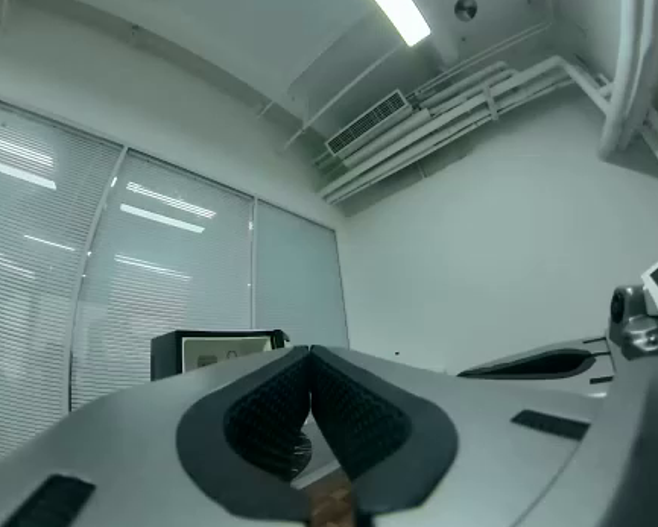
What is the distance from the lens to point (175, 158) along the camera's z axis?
135.1 centimetres

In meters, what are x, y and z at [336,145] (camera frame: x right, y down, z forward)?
(0.092, -1.162, 2.064)

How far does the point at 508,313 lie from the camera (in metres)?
1.63

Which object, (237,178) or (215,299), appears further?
(237,178)

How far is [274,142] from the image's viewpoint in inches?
88.19

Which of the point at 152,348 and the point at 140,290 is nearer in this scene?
the point at 152,348

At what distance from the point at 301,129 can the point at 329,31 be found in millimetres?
940

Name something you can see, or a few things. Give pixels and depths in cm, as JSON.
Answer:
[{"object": "fridge", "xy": [215, 353], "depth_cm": 91.4}]

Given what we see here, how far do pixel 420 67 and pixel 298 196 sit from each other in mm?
1857

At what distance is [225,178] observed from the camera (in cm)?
166.4

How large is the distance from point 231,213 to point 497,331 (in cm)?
234.3

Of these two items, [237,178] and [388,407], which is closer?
[388,407]

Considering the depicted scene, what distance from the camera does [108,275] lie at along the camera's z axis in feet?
3.01

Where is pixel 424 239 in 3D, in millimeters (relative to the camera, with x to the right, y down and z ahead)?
(956, -226, 2215)

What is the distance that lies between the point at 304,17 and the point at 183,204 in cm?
180.2

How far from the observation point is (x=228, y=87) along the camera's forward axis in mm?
1827

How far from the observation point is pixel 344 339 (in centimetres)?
227.0

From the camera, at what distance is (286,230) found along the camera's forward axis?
207.2cm
